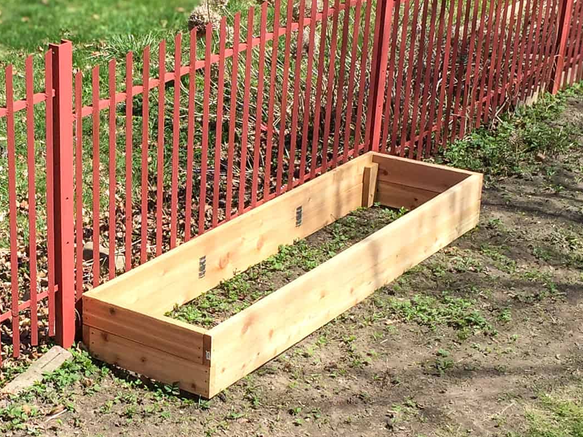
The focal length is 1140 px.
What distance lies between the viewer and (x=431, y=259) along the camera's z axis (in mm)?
7455

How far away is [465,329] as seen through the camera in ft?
21.5

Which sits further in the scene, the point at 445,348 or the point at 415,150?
the point at 415,150

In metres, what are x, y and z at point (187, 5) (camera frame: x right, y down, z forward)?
(-1.09, -2.24, 11.99)

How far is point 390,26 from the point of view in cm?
807

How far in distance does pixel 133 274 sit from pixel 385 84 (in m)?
2.95

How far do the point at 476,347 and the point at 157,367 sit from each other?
1.81 metres

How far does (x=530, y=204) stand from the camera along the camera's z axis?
8.34 meters

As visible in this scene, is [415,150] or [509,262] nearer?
[509,262]

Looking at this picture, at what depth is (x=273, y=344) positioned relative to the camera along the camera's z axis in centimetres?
609

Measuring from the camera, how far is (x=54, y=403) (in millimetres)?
5630

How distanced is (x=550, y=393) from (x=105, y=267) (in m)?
2.77

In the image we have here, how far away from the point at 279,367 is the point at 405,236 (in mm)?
1446

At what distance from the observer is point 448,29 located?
340 inches

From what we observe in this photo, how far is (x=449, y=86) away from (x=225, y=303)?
317 cm

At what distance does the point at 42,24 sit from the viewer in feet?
35.7

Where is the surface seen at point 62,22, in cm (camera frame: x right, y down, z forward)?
(-216, -185, 1076)

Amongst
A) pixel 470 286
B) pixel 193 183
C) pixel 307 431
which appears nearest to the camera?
pixel 307 431

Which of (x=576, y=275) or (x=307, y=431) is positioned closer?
(x=307, y=431)

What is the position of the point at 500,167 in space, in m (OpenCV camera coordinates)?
(1.62, -0.39, 8.91)

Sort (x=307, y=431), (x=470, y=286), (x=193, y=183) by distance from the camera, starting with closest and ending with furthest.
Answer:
1. (x=307, y=431)
2. (x=470, y=286)
3. (x=193, y=183)

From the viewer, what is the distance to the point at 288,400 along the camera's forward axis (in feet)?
19.0

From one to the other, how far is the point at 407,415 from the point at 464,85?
162 inches
